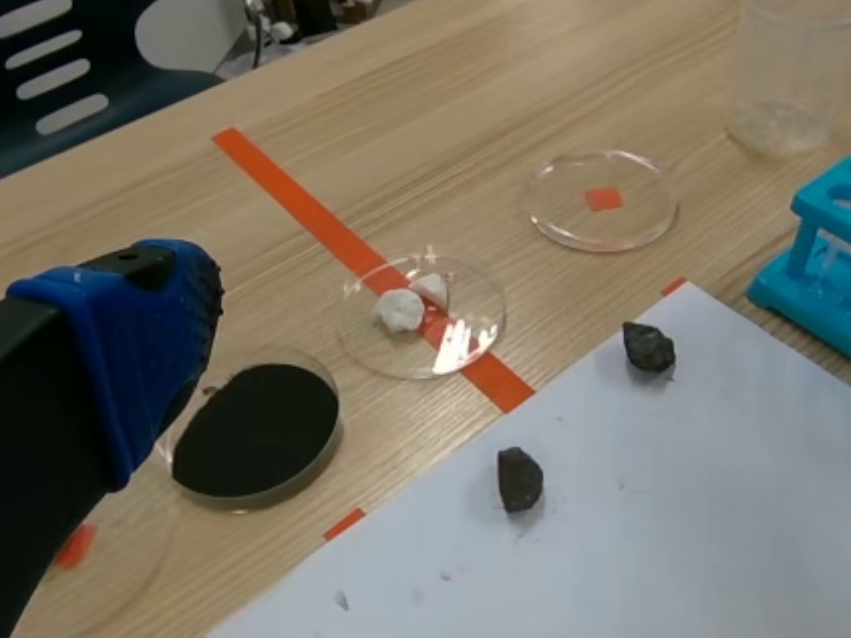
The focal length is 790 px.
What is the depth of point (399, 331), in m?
0.419
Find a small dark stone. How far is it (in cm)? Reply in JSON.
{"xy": [518, 469], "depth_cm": 33.8}
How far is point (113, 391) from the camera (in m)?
0.091
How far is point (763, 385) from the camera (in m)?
0.382
